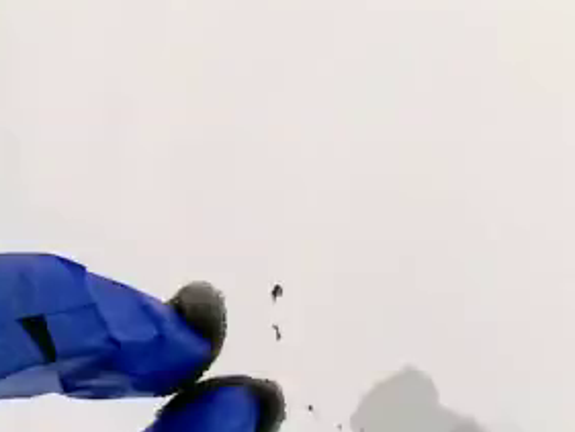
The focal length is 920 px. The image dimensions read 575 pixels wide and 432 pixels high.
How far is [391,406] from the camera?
0.153 meters

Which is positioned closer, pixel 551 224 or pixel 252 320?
pixel 551 224

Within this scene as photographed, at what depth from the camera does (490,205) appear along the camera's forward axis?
14.2cm

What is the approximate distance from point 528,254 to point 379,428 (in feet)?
0.136

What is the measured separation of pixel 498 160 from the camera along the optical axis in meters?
0.142

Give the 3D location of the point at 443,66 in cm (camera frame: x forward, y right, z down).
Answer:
(15.5, 2.6, -2.4)

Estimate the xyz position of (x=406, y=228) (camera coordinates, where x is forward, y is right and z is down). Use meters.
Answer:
(0.156, 0.020, 0.002)

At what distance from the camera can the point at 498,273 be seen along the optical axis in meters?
0.138

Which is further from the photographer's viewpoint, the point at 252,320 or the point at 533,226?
the point at 252,320

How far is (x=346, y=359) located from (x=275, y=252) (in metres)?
0.033

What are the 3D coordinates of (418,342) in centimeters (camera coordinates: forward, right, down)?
(15.0, 2.1, 2.1)

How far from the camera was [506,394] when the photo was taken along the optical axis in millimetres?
133

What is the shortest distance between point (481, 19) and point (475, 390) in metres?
0.058

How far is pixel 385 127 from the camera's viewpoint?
0.540 feet

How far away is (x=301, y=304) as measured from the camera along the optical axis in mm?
178

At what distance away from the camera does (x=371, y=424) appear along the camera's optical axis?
15.6 centimetres

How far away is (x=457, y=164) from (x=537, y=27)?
2.4cm

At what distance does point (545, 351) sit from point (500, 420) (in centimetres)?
1.3

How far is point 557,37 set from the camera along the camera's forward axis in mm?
137

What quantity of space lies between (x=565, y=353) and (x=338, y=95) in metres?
0.072
